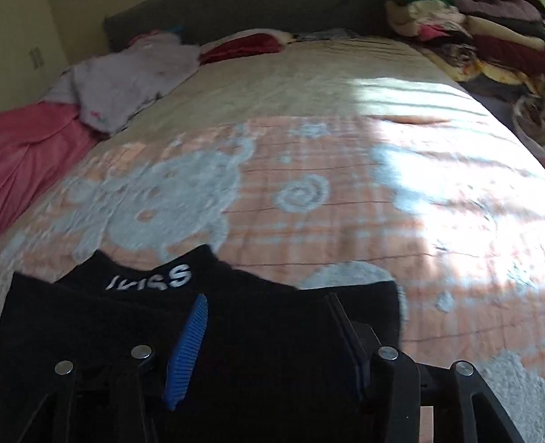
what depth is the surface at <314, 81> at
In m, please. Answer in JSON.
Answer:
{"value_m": 0.643}
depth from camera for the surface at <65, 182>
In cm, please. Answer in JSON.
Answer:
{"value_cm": 50.5}
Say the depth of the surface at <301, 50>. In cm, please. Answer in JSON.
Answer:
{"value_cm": 104.1}
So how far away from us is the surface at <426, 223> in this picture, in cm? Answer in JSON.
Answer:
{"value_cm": 23.8}
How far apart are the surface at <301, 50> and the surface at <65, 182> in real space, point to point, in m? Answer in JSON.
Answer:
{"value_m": 1.054}
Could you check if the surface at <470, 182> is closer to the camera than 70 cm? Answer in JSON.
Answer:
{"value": true}
